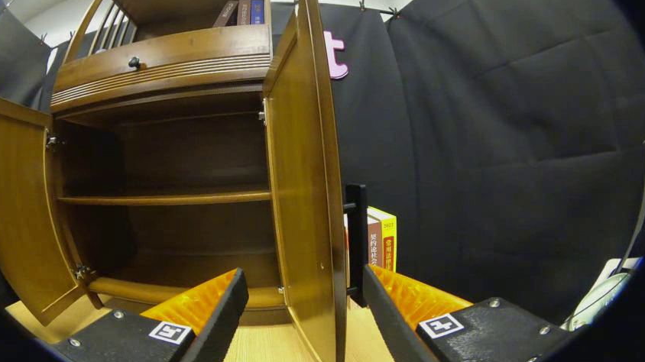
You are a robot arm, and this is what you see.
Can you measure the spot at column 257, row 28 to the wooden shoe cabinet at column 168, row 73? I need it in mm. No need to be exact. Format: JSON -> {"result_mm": 226}
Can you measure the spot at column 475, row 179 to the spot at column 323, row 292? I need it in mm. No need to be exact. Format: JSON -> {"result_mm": 918}
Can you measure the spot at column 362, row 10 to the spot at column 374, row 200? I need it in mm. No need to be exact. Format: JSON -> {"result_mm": 1219}
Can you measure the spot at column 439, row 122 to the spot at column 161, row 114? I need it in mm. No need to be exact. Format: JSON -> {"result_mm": 1082}
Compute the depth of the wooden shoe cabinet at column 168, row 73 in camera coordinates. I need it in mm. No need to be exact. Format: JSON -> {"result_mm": 385}
